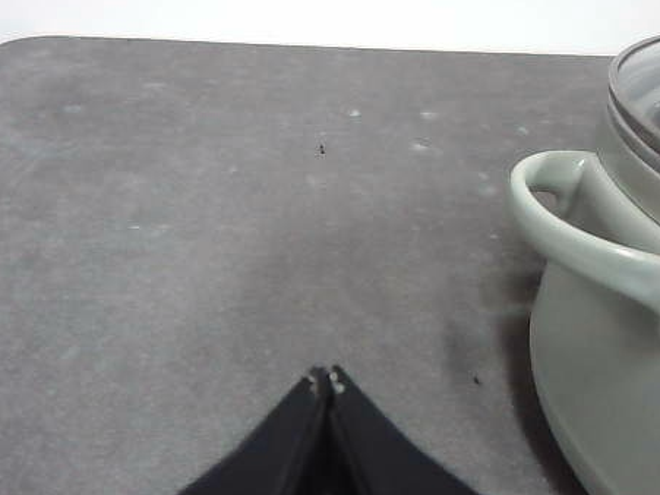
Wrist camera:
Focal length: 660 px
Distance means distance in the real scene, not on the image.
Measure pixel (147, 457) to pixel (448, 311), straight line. Around 16.8 cm.
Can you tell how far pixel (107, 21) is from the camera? Around 73.0 cm.
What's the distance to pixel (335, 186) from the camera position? Around 46.3 cm.
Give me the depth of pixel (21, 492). Around 24.7 cm.
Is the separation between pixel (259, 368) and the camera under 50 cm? Yes.
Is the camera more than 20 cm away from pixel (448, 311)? Yes.
